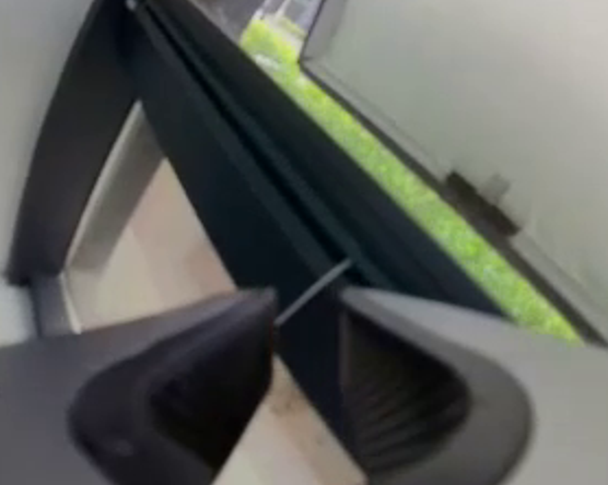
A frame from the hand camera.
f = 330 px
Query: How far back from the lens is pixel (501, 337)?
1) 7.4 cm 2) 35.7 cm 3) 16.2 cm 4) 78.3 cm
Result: 1
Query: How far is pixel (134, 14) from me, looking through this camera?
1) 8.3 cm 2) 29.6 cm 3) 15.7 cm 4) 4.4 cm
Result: 2
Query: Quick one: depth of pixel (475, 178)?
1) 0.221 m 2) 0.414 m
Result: 2
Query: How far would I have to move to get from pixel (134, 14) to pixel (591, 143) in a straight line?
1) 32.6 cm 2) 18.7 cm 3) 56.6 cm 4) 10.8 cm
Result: 3
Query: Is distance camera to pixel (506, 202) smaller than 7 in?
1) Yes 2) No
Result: 2
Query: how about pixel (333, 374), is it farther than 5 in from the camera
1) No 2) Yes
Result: 2
